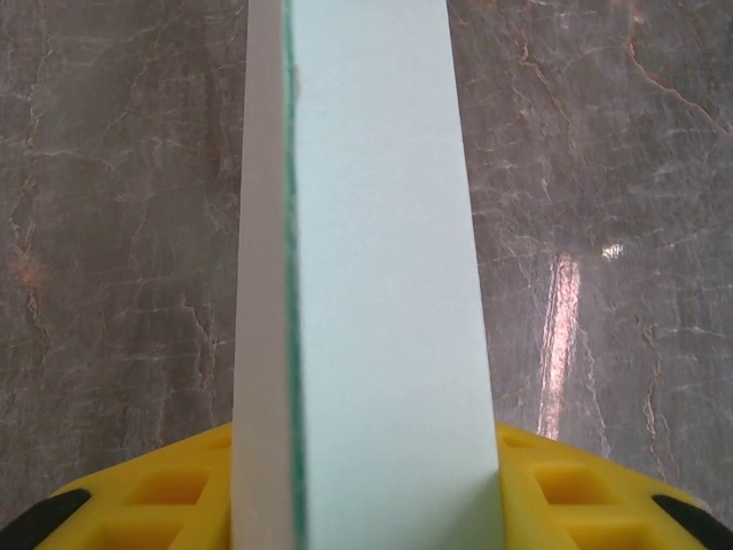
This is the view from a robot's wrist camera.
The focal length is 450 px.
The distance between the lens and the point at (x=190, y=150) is 226 mm.
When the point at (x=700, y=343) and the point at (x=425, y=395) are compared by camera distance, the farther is the point at (x=700, y=343).
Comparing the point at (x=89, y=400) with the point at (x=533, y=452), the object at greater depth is the point at (x=89, y=400).
